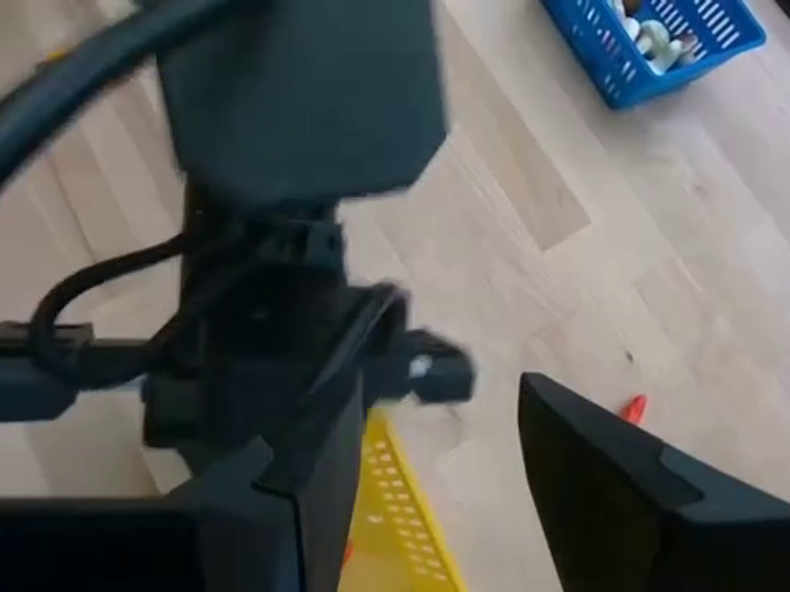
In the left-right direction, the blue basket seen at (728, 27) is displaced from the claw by 0.241 m to the right.
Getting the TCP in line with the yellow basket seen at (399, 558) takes 0.010 m to the left and 0.183 m down.
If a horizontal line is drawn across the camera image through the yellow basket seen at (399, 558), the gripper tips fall above it.
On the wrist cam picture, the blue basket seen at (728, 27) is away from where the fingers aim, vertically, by 0.108 m up.
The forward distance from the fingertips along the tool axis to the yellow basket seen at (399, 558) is 0.129 m.
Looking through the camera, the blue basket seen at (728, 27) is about 0.402 m away.
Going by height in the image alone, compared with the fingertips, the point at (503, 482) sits lower.
